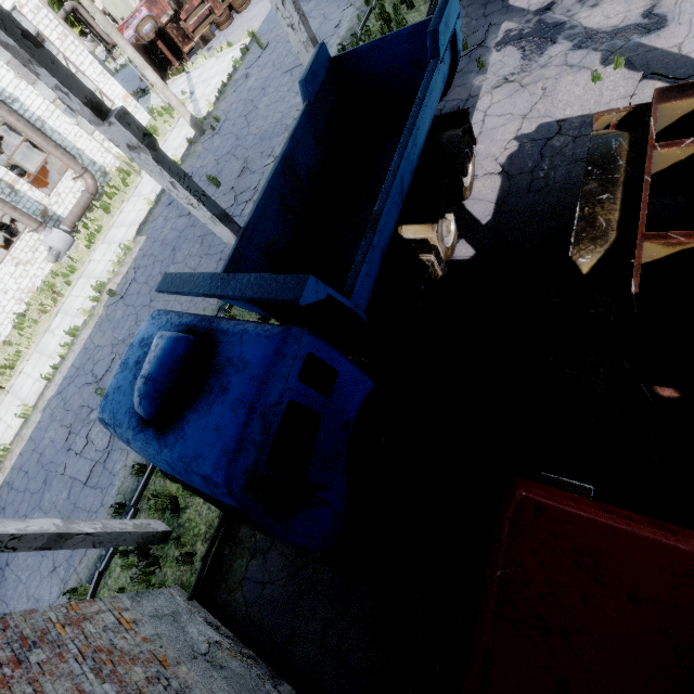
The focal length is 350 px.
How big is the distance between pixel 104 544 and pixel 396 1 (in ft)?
64.4

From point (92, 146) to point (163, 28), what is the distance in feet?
30.8

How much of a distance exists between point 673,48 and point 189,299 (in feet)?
44.2

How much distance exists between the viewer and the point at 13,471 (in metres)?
12.4

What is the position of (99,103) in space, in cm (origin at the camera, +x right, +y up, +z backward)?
(-423, 416, -593)

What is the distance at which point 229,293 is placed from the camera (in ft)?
13.6

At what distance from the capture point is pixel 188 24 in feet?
74.6

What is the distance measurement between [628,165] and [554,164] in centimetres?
258

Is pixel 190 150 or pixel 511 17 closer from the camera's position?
pixel 511 17

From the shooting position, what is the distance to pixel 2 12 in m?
4.88

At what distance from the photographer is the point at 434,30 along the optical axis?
17.4 feet

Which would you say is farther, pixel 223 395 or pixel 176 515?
pixel 176 515

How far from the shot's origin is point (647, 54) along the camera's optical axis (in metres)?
7.20

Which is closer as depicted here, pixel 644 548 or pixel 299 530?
pixel 644 548

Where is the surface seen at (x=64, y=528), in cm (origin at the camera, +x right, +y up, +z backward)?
(-510, -328, -627)

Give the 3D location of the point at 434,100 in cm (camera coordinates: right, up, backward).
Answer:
(146, 414, -582)

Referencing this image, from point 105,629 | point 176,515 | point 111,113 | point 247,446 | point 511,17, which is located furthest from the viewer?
point 511,17

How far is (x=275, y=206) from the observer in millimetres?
6512

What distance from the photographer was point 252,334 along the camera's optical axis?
3.71 m

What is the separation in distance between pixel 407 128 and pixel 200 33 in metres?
27.8

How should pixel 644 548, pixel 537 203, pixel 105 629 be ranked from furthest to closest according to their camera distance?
pixel 537 203
pixel 105 629
pixel 644 548

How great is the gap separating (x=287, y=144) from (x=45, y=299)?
17.7 meters

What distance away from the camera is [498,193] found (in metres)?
7.53
